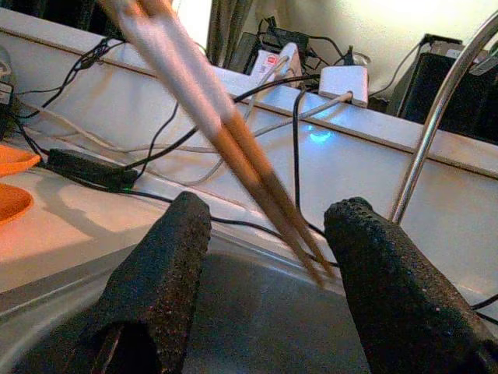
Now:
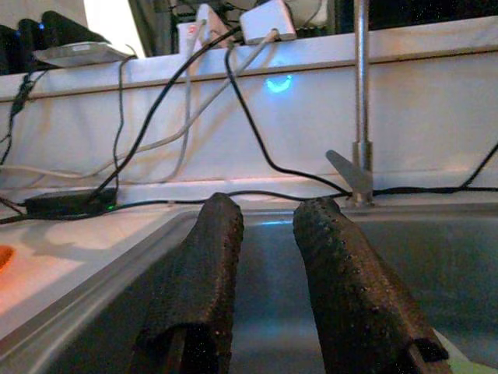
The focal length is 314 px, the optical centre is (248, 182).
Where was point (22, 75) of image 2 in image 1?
[101, 38]
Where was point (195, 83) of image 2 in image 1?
[255, 109]
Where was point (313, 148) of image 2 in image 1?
hidden
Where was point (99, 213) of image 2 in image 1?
[115, 191]
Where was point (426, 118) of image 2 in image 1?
[459, 230]
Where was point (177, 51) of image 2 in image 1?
[249, 73]
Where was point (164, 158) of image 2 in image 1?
[197, 164]
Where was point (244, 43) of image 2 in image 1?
[316, 92]
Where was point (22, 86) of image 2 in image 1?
[96, 47]
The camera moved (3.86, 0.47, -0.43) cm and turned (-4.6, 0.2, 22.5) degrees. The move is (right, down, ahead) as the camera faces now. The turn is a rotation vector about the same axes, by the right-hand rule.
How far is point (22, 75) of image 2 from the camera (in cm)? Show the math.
In image 1: (101, 38)
Lens distortion: small
With the camera's turn undone = (101, 38) rotated by (4.6, -0.2, -22.5) degrees = (44, 78)
Parallax in x = 44 - 22 = 22 px
Pixels from centre = 44 - 248 = -204 px
Depth = (focal length × move right - pixels from centre × move ahead) / parallax = (314 × 3.86 - (-204) × (-0.43)) / 22 = (1212.04 - 87.72) / 22 = 1124.32 / 22 = 51.1 cm
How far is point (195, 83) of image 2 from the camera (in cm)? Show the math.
In image 1: (255, 109)
Lens distortion: small
With the camera's turn undone = (255, 109) rotated by (4.6, -0.2, -22.5) degrees = (220, 86)
Parallax in x = 220 - 195 = 25 px
Pixels from centre = 220 - 248 = -28 px
Depth = (focal length × move right - pixels from centre × move ahead) / parallax = (314 × 3.86 - (-28) × (-0.43)) / 25 = (1212.04 - 12.04) / 25 = 1200 / 25 = 48.0 cm
